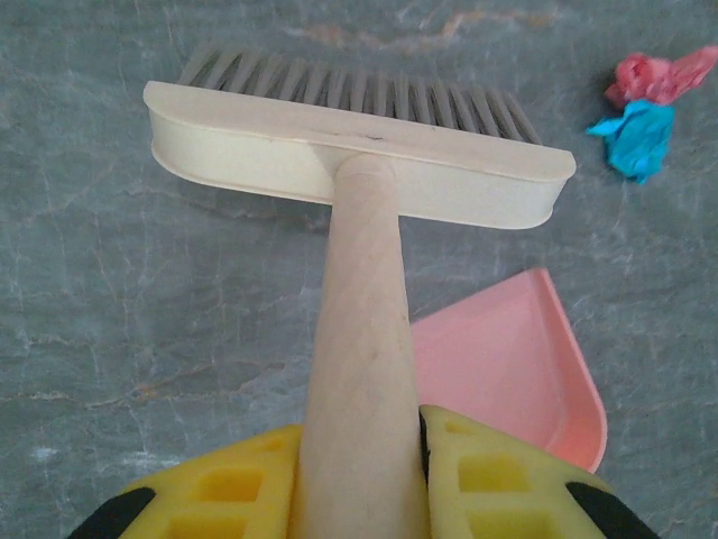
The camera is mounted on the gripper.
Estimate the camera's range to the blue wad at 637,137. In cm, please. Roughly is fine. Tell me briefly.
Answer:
About 29 cm.
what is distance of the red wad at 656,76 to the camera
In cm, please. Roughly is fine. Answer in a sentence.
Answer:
The red wad at 656,76 sits about 28 cm away.
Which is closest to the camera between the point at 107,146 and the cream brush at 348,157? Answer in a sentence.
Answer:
That would be the cream brush at 348,157.
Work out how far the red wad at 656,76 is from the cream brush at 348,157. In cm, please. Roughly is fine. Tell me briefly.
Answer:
Close to 26 cm.
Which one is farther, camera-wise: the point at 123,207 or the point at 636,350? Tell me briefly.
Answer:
The point at 636,350.
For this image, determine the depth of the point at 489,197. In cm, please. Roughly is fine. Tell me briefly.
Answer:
Roughly 15 cm.
